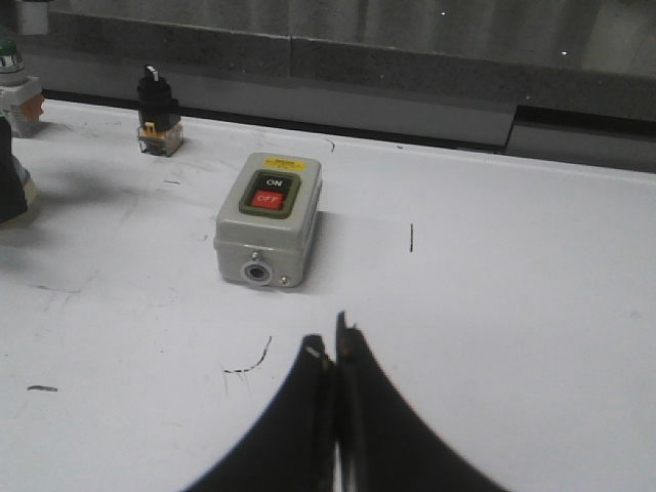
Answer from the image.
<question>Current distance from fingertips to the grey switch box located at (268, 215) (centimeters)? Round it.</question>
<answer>Right now, the grey switch box located at (268, 215) is 21 centimeters from the gripper tips.</answer>
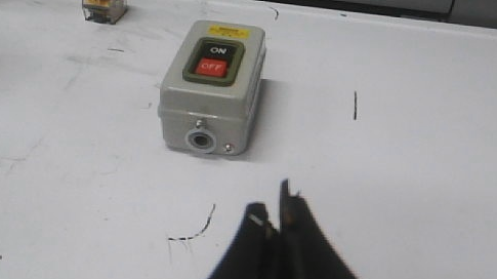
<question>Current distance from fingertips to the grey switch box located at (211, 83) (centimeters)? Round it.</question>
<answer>Right now, the grey switch box located at (211, 83) is 21 centimeters from the gripper tips.</answer>
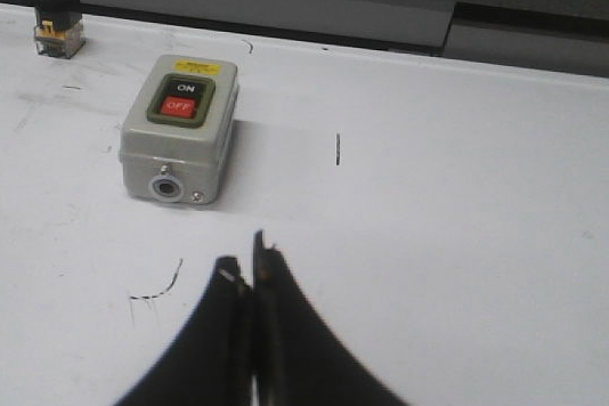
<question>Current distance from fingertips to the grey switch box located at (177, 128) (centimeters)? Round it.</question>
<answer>Right now, the grey switch box located at (177, 128) is 21 centimeters from the gripper tips.</answer>
